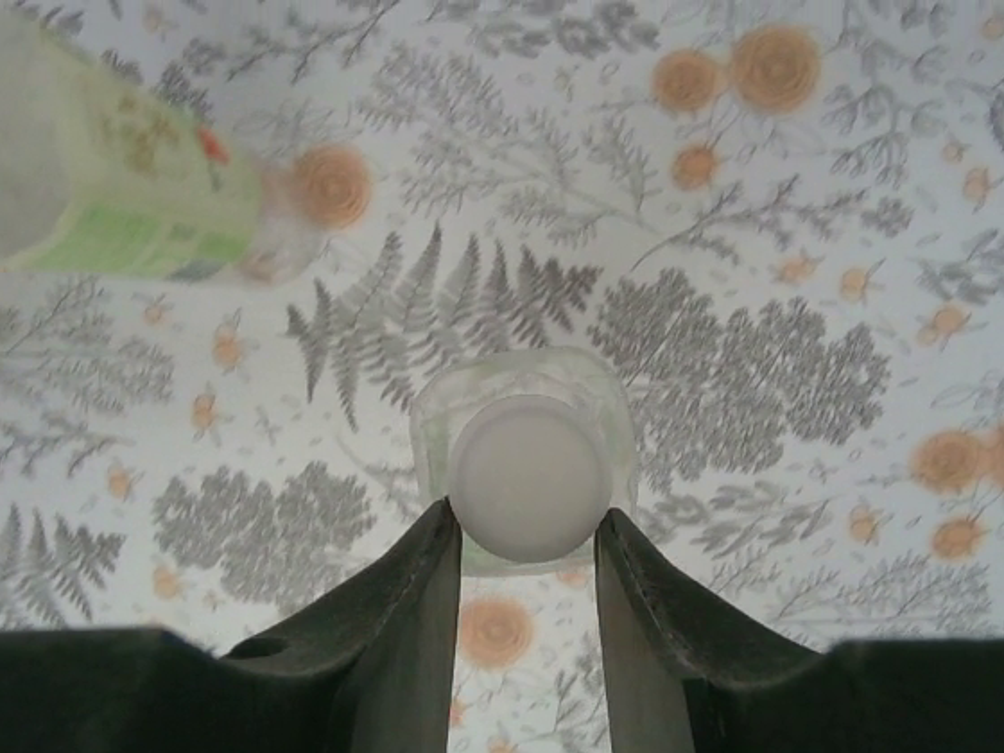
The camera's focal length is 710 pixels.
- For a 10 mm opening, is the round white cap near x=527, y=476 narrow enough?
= no
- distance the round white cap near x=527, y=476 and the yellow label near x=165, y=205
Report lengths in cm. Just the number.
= 16.1
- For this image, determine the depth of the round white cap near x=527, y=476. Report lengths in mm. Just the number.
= 138
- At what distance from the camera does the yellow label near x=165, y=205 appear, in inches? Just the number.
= 8.6
